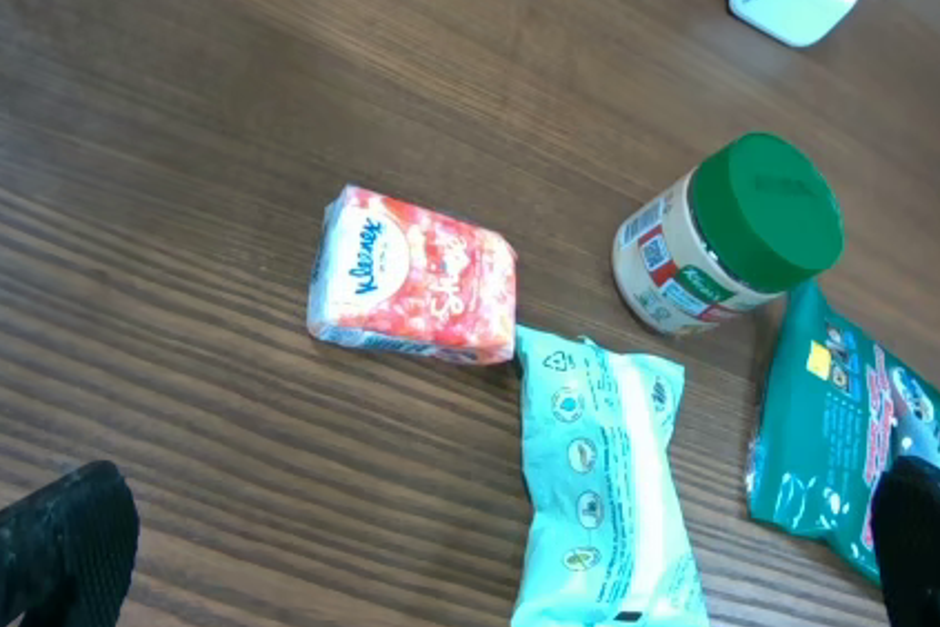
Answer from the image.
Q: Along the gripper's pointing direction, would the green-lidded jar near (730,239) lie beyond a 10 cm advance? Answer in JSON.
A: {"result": true}
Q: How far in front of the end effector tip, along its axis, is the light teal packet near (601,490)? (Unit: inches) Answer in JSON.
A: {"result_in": 4.6}
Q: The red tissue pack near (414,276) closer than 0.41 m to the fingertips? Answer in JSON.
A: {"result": true}
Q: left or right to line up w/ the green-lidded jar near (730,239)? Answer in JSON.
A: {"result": "right"}
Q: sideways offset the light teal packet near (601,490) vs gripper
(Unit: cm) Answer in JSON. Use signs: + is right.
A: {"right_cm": 3.2}
